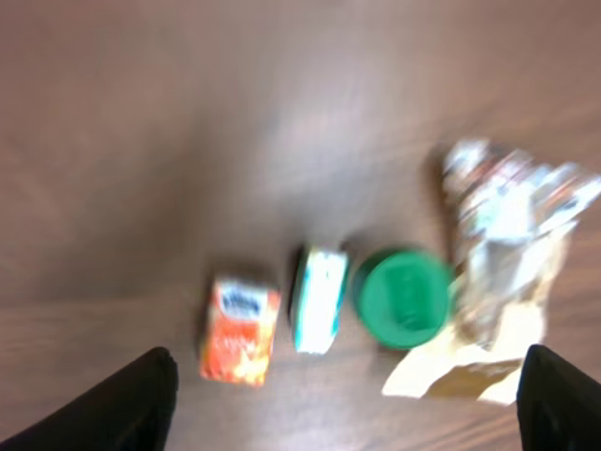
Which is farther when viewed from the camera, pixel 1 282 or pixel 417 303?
pixel 1 282

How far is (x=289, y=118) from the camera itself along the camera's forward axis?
0.324 m

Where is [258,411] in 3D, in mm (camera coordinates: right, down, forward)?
(-35, 159, 351)

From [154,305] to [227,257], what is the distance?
68 mm

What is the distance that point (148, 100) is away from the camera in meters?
0.313

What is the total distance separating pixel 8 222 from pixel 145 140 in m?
0.115

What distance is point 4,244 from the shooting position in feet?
1.037

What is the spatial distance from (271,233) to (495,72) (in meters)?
0.236

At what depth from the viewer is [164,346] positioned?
0.336 meters

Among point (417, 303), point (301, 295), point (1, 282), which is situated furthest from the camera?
point (1, 282)

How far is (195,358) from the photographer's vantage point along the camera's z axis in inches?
13.39

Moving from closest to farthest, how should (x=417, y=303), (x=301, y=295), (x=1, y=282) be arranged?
(x=417, y=303)
(x=301, y=295)
(x=1, y=282)

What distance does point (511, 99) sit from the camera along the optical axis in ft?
1.113

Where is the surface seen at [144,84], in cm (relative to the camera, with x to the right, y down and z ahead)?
(-11.5, -10.4, 31.2)

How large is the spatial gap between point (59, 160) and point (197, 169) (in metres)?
0.097

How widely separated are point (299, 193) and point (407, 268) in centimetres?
11.4

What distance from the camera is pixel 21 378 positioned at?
32.9cm

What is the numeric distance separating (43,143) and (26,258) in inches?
3.39

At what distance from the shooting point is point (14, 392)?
0.330 m

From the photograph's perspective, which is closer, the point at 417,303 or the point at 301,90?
the point at 417,303

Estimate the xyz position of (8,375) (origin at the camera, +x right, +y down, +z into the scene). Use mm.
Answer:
(-221, 114, 328)

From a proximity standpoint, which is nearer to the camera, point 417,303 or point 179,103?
point 417,303

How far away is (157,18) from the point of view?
1.007 feet
